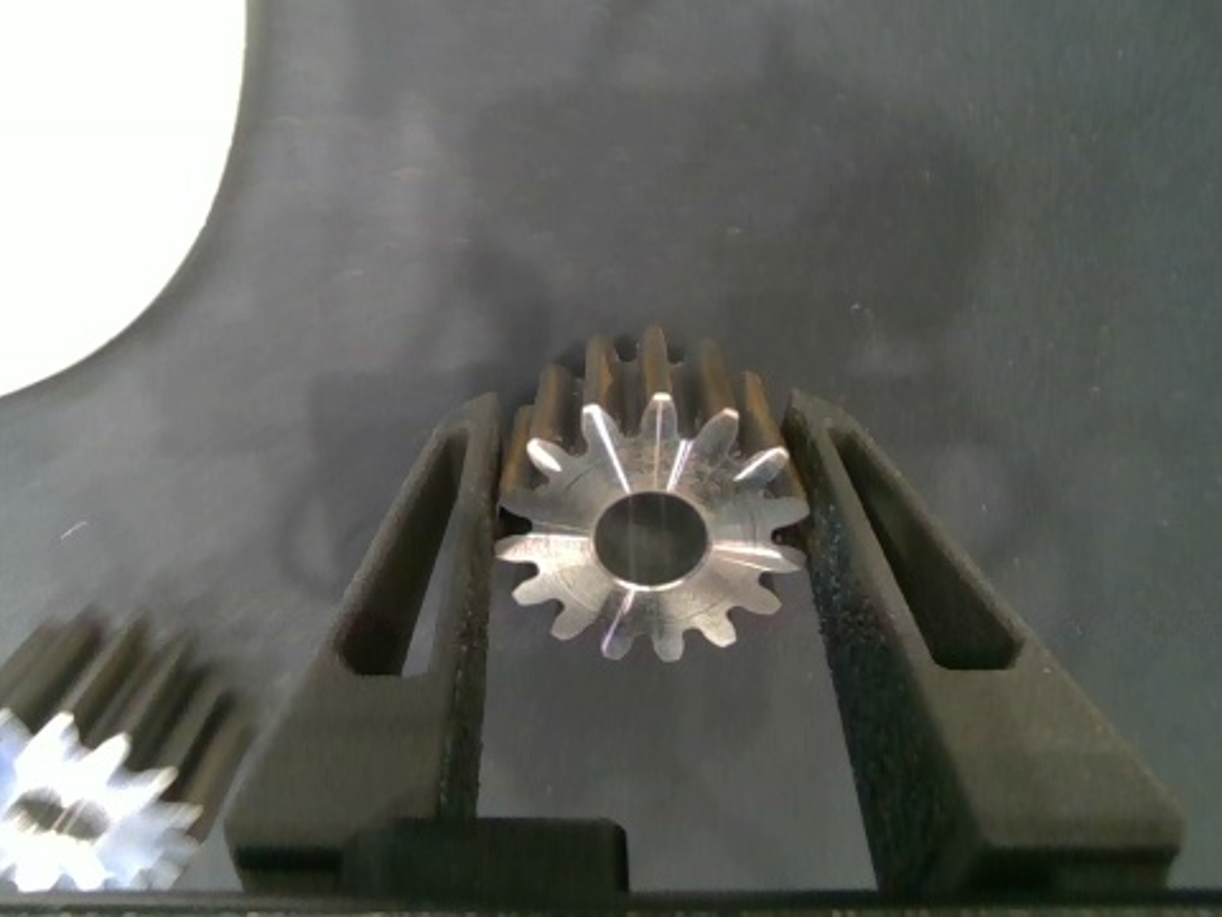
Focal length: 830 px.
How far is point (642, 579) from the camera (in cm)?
11.0
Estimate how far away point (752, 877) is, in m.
0.198
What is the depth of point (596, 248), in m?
0.127
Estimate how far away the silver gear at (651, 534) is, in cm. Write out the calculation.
True size ~ 3.2 cm
Edge pixels: (647, 631), (657, 395)
Size in pixels = sqrt((657 - 647)**2 + (631 - 395)**2) = 236 px
Distance from the camera = focal length * true size / size in pixels = 830 * 3.2 / 236 = 11.3 cm
